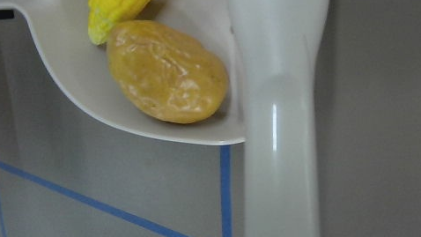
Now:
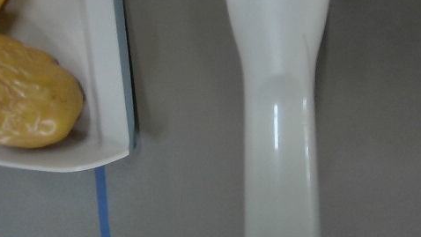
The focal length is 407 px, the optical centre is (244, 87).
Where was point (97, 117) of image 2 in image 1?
[236, 96]
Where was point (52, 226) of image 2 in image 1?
[173, 194]
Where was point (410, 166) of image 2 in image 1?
out of view
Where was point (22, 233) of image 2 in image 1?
[141, 198]
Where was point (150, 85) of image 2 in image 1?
hidden
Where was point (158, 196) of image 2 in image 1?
hidden
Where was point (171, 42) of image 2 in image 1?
hidden
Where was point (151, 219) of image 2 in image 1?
hidden
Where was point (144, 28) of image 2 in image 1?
hidden
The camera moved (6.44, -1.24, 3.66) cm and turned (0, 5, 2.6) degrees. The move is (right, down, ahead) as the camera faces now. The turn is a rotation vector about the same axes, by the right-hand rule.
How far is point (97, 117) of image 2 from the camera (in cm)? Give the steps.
Match in image 1: (236, 96)
Lens distortion: small
Without the rotation = (236, 96) rotated by (0, -5, -2.6) degrees = (201, 97)
Shift in x = 201 - 97 = 104 px
Pixels from centre = 201 - 244 = -43 px
Depth = (focal length * move right - pixels from centre * move ahead) / shift = (407 * 6.44 - (-43) * 3.66) / 104 = (2621.08 - (-157.38)) / 104 = 2778.46 / 104 = 26.7 cm
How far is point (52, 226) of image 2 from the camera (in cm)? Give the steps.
Match in image 1: (173, 194)
Lens distortion: small
Without the rotation = (173, 194) rotated by (0, -5, -2.6) degrees = (141, 200)
Shift in x = 141 - 52 = 89 px
Pixels from centre = 141 - 244 = -103 px
Depth = (focal length * move right - pixels from centre * move ahead) / shift = (407 * 6.44 - (-103) * 3.66) / 89 = (2621.08 - (-376.98)) / 89 = 2998.06 / 89 = 33.7 cm
